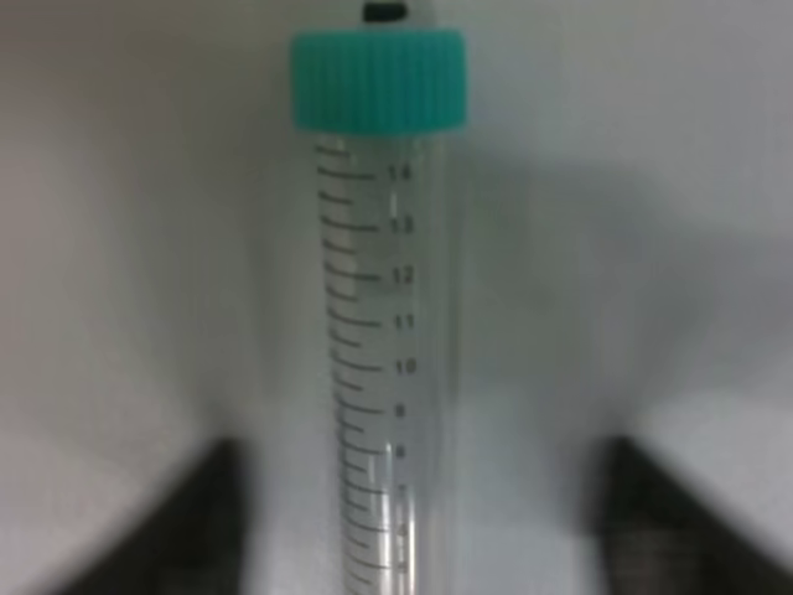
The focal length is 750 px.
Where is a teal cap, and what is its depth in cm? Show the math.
Position in the image: (367, 83)
Edges: (291, 82), (465, 82)
Span in the image = 465 - 291 = 174 px
Actual span ≈ 2.1 cm
Depth = focal length * actual span / span in the image = 750 * 2.1 / 174 = 9.1 cm
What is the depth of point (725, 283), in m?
0.112
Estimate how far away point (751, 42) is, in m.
0.101
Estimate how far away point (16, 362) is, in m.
0.117
